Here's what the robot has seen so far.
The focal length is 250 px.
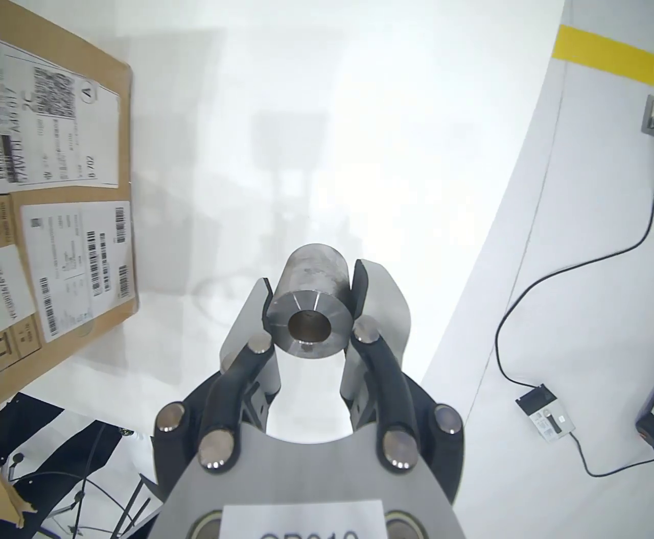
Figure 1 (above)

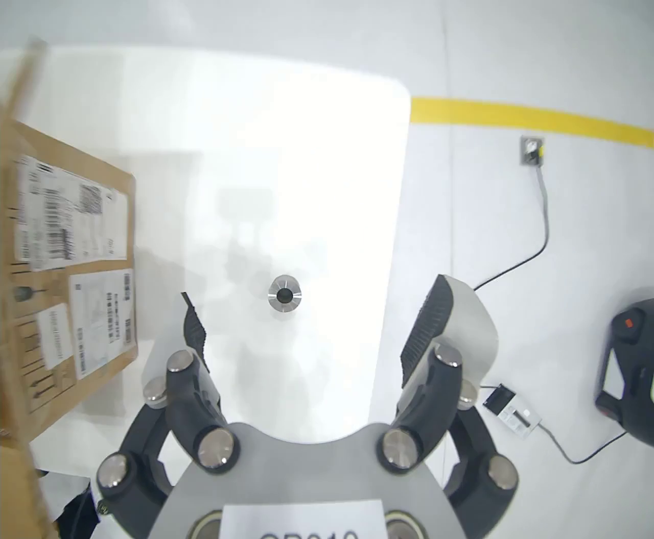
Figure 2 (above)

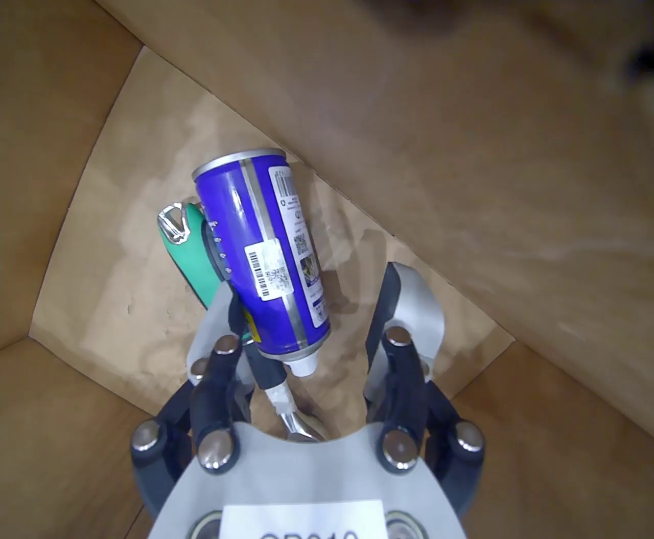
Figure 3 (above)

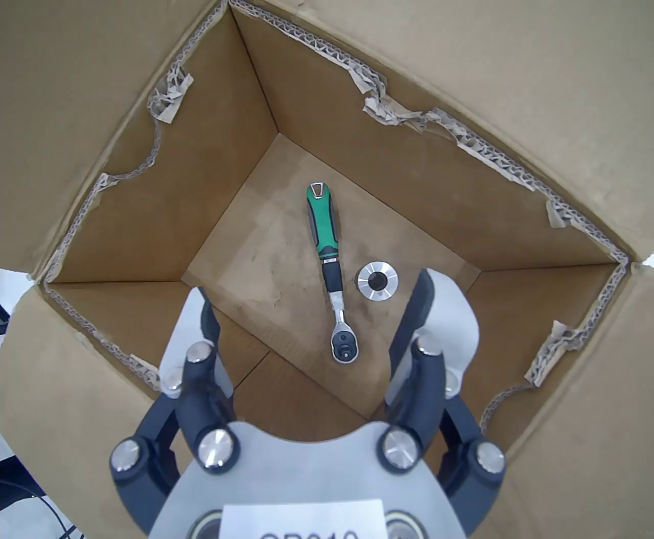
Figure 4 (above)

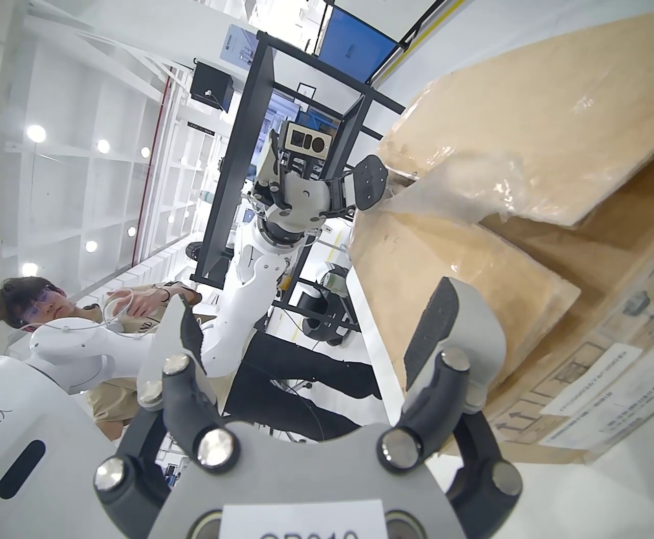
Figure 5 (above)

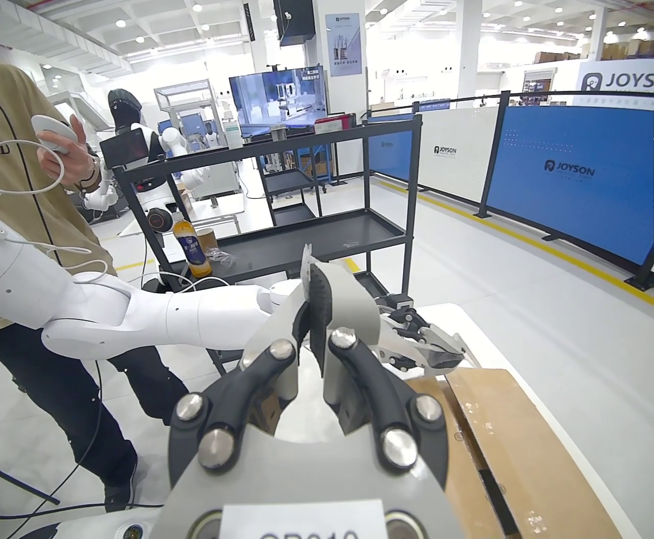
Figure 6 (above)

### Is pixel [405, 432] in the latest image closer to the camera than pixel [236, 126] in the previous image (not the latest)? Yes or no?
Yes

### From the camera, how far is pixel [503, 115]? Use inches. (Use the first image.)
7.6 inches

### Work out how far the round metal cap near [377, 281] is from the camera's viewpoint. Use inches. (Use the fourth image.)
9.8 inches

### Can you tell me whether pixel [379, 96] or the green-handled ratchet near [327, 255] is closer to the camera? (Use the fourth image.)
Pixel [379, 96]

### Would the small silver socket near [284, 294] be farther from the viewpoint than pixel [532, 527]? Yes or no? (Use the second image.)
No

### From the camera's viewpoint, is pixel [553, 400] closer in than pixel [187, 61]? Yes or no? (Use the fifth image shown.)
Yes

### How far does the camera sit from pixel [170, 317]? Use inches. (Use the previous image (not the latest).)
3.9 inches

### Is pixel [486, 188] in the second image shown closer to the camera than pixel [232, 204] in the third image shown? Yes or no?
No

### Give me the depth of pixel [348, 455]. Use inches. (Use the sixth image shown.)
2.4 inches

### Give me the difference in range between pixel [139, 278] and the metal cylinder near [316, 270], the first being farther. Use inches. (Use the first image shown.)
5.8 inches

